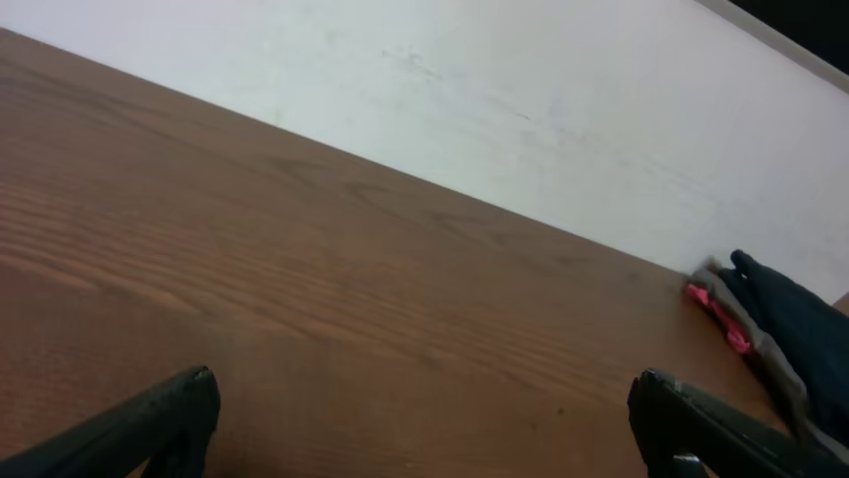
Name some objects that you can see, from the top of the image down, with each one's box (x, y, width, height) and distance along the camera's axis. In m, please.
dark folded cloth: [719, 251, 130, 194]; 0.585 m
dark folded cloth: [687, 266, 162, 197]; 0.615 m

